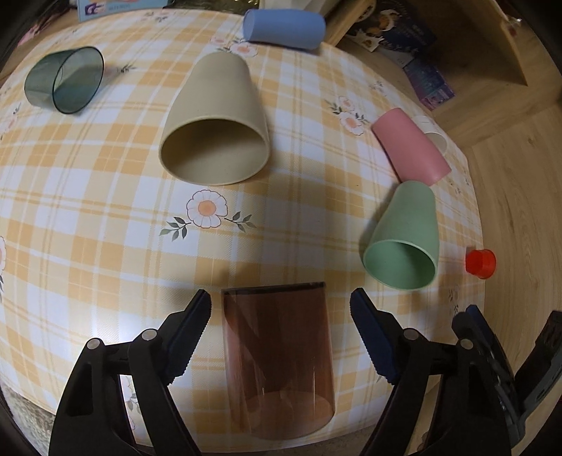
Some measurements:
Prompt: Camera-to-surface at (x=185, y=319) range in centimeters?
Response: 8.3 centimeters

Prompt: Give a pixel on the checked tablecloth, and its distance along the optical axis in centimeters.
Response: (x=105, y=218), 12.3 centimeters

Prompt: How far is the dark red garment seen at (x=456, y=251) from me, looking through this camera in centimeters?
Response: not in frame

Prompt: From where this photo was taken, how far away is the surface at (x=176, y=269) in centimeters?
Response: 13.9 centimeters

